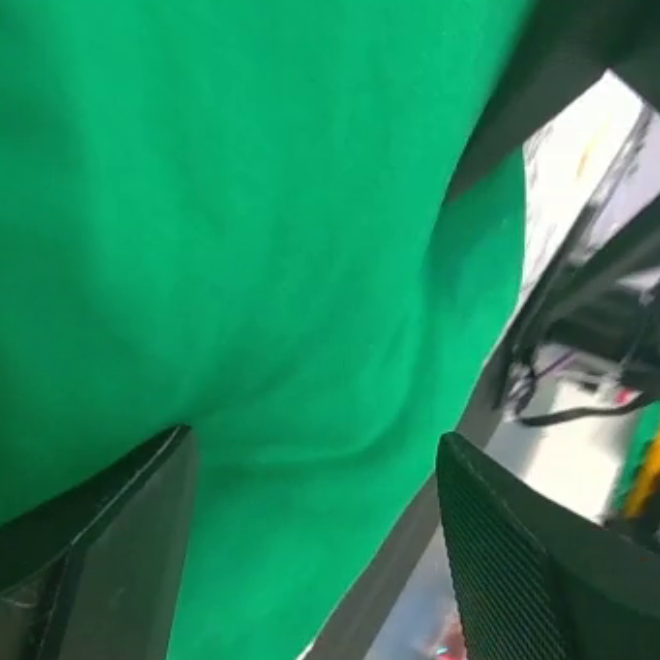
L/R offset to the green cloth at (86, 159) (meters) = 0.028 to the left
